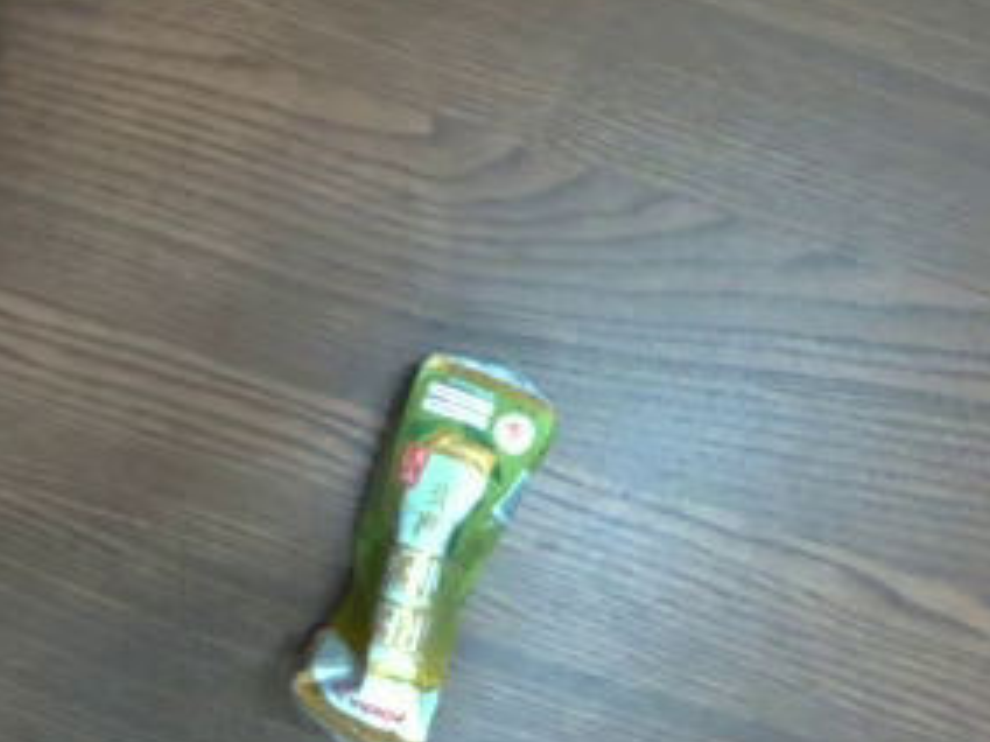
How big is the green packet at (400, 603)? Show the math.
Physical size ≈ 13.5 cm
Opposite edges: (344, 739), (500, 368)
Size in the image = √((500 - 344)² + (739 - 368)²) = 402 px
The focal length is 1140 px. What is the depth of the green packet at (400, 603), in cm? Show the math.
Distance = focal length × physical size / size in the image = 1140 × 13.5 / 402 = 38.3 cm
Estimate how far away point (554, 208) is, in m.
0.471
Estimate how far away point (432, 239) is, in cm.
46.2
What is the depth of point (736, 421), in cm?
46.0
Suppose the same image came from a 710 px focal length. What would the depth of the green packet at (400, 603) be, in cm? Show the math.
Distance = focal length × physical size / size in the image = 710 × 13.5 / 402 = 23.8 cm
